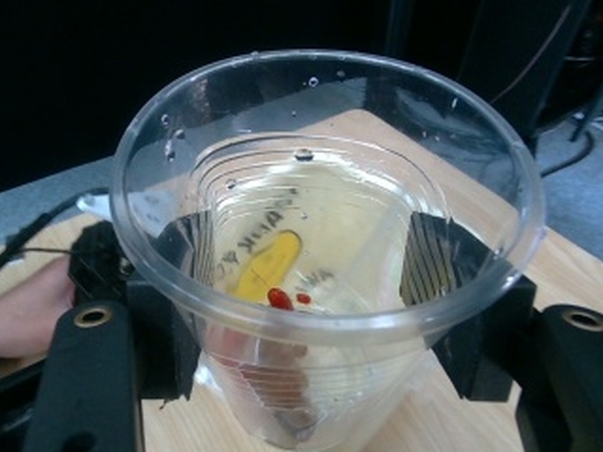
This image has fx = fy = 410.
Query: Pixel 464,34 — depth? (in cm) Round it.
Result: 133 cm
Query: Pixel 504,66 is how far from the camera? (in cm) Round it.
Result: 135 cm
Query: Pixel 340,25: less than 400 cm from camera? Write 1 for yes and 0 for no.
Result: 1
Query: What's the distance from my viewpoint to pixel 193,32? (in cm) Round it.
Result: 117 cm
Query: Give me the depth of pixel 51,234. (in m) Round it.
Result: 0.46 m
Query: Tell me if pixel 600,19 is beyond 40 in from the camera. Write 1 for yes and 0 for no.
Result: 1
